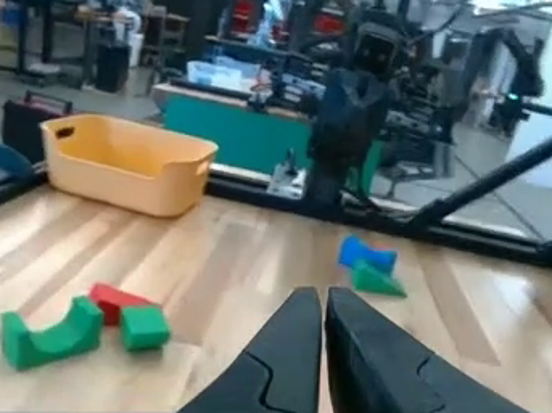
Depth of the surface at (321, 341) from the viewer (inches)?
about 3.2 in

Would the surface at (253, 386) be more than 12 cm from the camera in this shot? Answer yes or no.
no

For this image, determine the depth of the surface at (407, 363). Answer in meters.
about 0.071 m

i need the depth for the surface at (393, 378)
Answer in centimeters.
about 6.8 cm

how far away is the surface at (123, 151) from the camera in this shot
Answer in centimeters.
about 75.9 cm

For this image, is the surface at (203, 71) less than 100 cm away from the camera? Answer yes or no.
no

